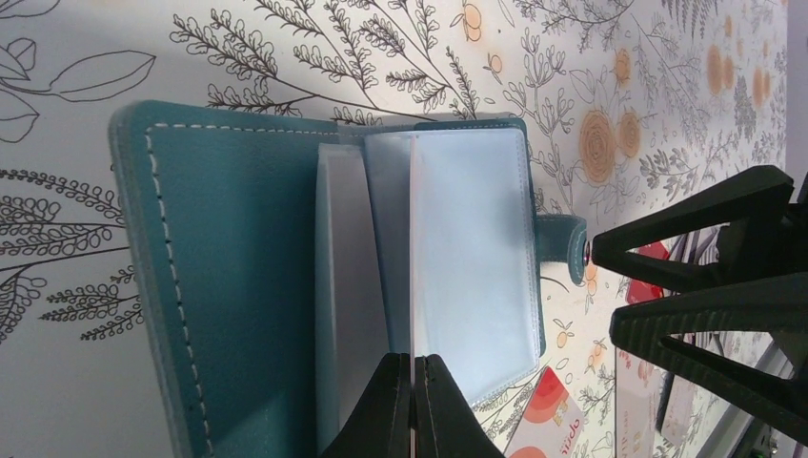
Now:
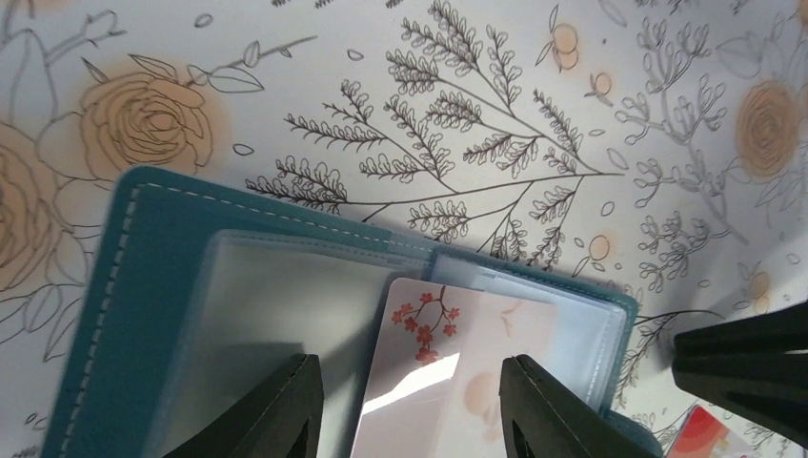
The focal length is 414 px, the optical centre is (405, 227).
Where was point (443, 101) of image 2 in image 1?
[375, 23]
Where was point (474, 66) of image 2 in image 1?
[403, 5]
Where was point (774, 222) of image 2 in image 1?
[600, 220]
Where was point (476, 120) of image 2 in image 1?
[400, 51]
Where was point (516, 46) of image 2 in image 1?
[437, 5]
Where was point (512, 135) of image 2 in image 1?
[426, 76]
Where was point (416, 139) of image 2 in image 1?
[348, 46]
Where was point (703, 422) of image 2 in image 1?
[551, 383]
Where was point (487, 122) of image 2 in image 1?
[408, 57]
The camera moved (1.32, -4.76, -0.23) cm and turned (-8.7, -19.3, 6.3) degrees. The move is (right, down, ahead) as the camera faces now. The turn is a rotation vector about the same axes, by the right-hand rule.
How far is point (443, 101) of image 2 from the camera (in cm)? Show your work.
In image 1: (375, 23)
Lens distortion: small
Without the rotation = (375, 23) rotated by (8.7, 19.3, -6.3) degrees = (492, -72)
Parallax in y = -72 - 101 = -173 px
Pixels from centre = -72 - 227 = -299 px
Depth = (focal length * move down - pixels from centre * move ahead) / parallax = (414 * (-4.76) - (-299) * (-0.23)) / (-173) = (-1970.64 - 68.77) / (-173) = -2039.41 / (-173) = 11.8 cm
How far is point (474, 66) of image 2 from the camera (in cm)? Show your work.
In image 1: (403, 5)
Lens distortion: small
Without the rotation = (403, 5) rotated by (8.7, 19.3, -6.3) degrees = (522, -105)
Parallax in y = -105 - 66 = -171 px
Pixels from centre = -105 - 227 = -332 px
Depth = (focal length * move down - pixels from centre * move ahead) / parallax = (414 * (-4.76) - (-332) * (-0.23)) / (-171) = (-1970.64 - 76.36) / (-171) = -2047 / (-171) = 12.0 cm
